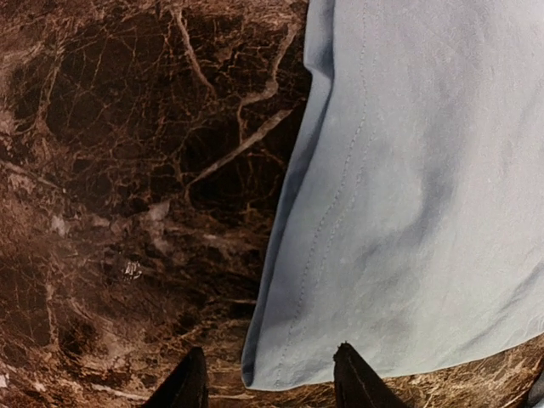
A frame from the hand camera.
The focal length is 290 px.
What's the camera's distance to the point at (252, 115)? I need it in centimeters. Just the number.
10.0
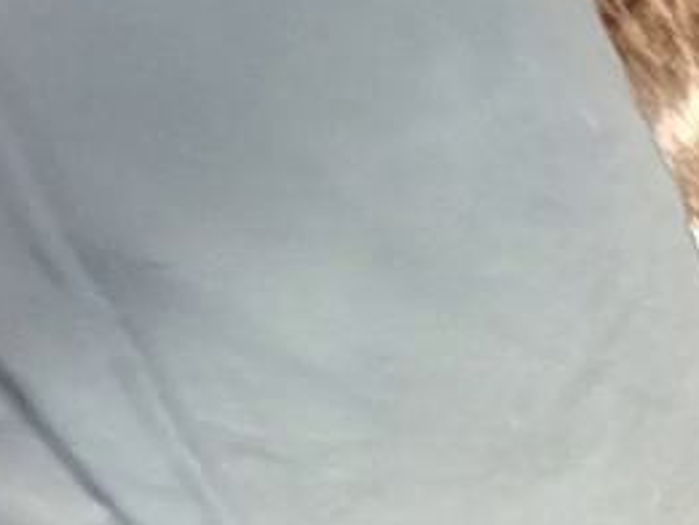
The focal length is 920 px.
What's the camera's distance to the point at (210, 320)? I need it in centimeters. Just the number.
17.8
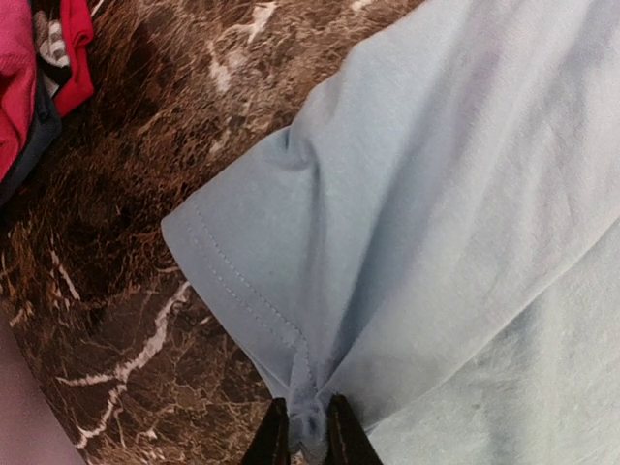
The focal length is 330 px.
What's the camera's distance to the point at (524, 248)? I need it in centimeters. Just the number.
8.3
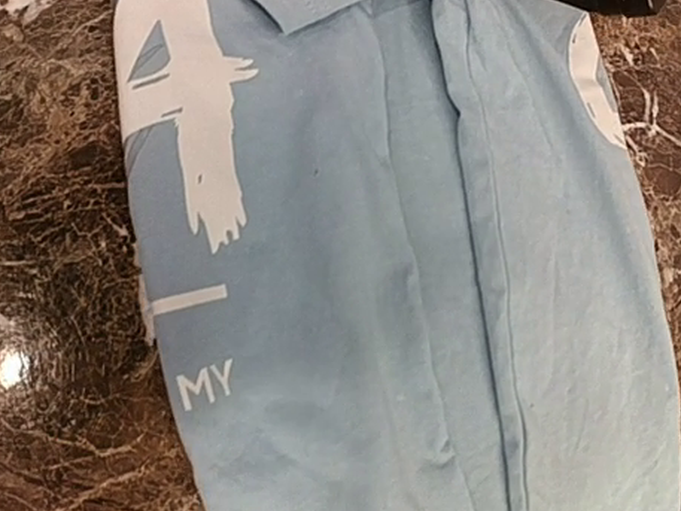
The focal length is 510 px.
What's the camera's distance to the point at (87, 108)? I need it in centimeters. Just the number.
17.9
